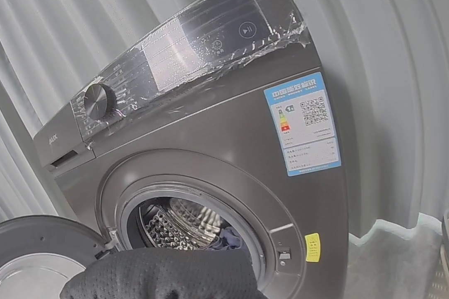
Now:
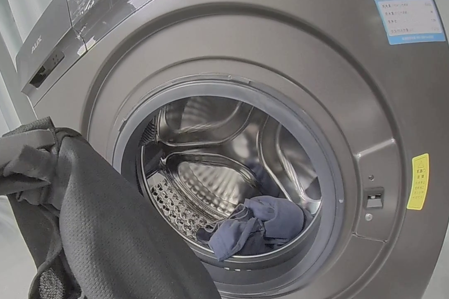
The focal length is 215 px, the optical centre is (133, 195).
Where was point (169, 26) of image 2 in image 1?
[150, 153]
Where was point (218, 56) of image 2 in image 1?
[181, 174]
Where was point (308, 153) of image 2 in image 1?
[238, 230]
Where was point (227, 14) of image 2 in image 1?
[184, 152]
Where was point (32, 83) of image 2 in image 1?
[52, 164]
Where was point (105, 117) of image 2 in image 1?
[112, 196]
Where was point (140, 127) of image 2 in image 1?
[137, 205]
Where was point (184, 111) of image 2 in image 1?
hidden
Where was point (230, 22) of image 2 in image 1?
[187, 157]
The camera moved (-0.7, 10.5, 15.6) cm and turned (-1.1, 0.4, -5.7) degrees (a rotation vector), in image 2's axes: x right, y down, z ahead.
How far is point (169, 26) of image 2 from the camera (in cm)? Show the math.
In image 1: (150, 153)
Lens distortion: too large to triangulate
Depth by eye ≈ 18.7 cm
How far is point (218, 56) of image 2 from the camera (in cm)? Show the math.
In image 1: (181, 174)
Lens distortion: too large to triangulate
Depth by eye ≈ 18.1 cm
